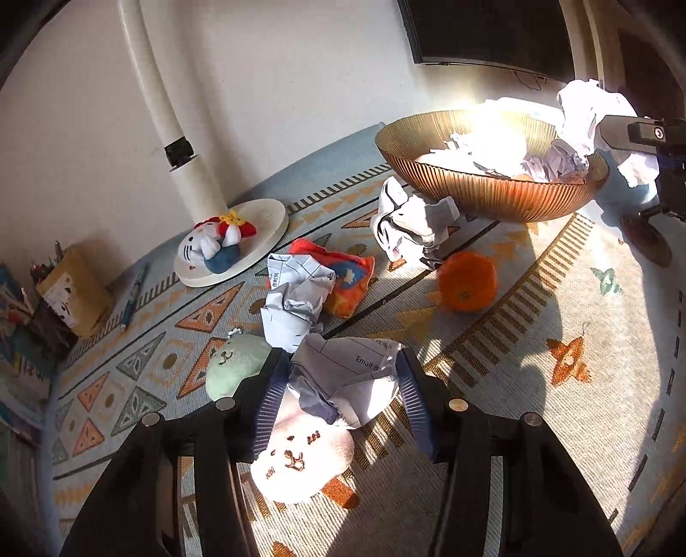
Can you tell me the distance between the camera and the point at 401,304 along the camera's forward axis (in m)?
0.183

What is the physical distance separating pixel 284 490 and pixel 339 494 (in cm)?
3.1

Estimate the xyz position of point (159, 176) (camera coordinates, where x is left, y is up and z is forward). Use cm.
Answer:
(26.3, 15.9, 29.4)

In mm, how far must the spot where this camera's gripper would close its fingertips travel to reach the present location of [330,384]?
32

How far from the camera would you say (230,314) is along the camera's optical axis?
0.723 feet

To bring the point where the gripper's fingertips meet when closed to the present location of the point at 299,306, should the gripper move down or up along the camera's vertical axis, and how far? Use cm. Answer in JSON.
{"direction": "up", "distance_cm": 2.3}

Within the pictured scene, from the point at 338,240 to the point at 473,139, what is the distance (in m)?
0.210

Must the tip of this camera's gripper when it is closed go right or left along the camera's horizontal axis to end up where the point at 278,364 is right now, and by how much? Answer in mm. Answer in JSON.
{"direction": "left", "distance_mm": 25}

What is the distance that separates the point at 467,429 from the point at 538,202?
16.9 cm

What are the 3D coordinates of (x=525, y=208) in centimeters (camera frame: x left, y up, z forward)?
(-13.9, 5.8, 15.5)

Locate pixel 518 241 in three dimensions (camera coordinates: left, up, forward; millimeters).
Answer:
(-162, 41, 198)

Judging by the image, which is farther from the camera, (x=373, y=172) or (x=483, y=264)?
(x=373, y=172)

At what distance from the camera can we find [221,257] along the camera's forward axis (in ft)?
0.718

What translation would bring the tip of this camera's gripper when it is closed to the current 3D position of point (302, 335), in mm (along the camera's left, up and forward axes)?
(21, 6, 18)

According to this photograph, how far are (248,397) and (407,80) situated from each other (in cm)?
55.3

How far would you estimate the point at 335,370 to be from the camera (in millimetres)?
105

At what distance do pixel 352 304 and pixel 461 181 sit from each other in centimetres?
11.9

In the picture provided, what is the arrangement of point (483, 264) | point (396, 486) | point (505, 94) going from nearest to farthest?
1. point (396, 486)
2. point (483, 264)
3. point (505, 94)

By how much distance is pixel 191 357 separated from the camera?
19.4 centimetres

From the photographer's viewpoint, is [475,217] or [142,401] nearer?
[142,401]

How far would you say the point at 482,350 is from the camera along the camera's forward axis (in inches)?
5.60

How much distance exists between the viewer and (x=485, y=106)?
0.430m

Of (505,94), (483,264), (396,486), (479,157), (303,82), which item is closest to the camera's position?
(396,486)

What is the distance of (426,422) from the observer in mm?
70

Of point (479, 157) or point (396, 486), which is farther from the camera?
point (479, 157)

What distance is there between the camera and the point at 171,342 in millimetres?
213

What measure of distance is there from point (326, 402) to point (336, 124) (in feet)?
1.410
